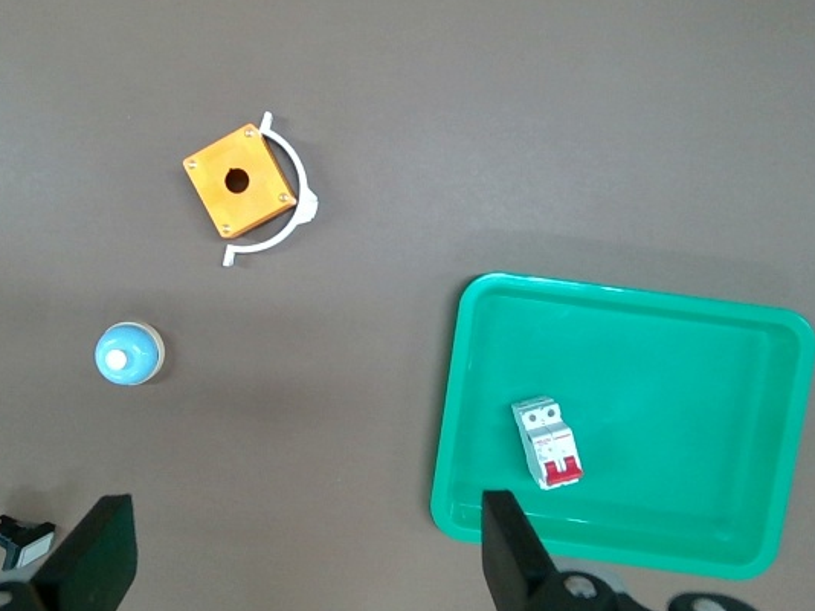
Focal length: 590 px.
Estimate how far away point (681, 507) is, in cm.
58.2
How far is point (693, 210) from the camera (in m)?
0.56
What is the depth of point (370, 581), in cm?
60.4
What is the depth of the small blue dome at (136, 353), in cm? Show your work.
True size ≈ 6.1 cm
Edges: (95, 353), (162, 353)
Apparent size = 162 − 95 = 67 px
Depth = focal length × true size / apparent size = 590 × 6.1 / 67 = 53.7 cm
